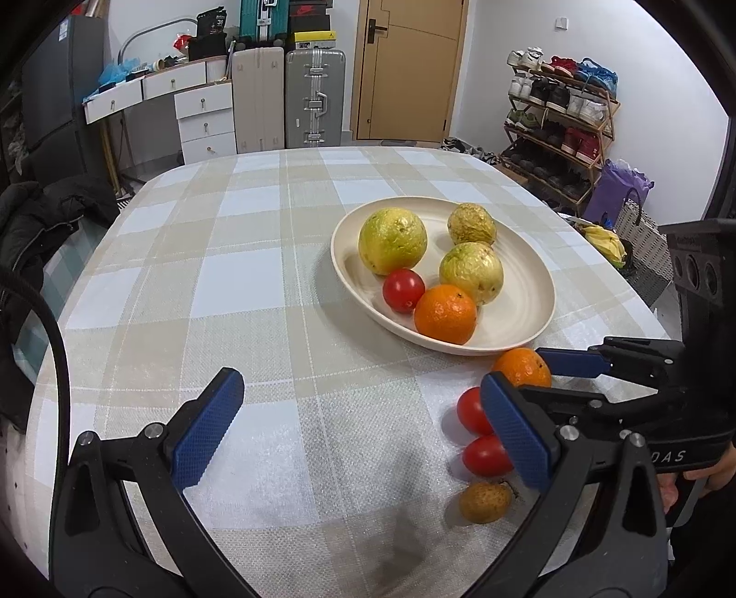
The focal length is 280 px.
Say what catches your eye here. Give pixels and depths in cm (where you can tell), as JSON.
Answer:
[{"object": "red tomato", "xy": [403, 290], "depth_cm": 21.8}, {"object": "cream plate", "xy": [520, 317], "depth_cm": 23.7}, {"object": "shoe rack", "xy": [561, 119], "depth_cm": 126.8}, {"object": "round table", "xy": [230, 276], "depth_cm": 25.5}, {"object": "small brown fruit", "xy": [485, 501], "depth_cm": 11.0}, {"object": "black jacket", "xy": [41, 221]}]

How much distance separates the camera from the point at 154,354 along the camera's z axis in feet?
0.597

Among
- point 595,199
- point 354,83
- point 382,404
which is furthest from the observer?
point 354,83

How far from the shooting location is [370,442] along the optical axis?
0.159m

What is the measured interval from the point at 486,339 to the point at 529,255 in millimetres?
129

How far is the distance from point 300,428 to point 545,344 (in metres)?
0.222

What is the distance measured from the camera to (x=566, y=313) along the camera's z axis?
0.252 m

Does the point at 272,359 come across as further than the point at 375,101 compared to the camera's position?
No

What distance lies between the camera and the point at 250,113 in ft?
4.545

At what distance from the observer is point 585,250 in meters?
0.363

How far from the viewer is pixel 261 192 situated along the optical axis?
38.7 centimetres

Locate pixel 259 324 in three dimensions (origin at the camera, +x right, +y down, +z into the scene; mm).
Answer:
(-82, 29, 217)

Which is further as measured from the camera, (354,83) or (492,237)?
(354,83)

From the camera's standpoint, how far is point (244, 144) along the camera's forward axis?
152.3 cm

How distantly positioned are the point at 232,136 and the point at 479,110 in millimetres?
2151

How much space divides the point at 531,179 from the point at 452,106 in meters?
1.316

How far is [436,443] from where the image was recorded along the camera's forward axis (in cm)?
16.0

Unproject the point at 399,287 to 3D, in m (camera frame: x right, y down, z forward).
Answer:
(0.029, -0.001, 0.219)
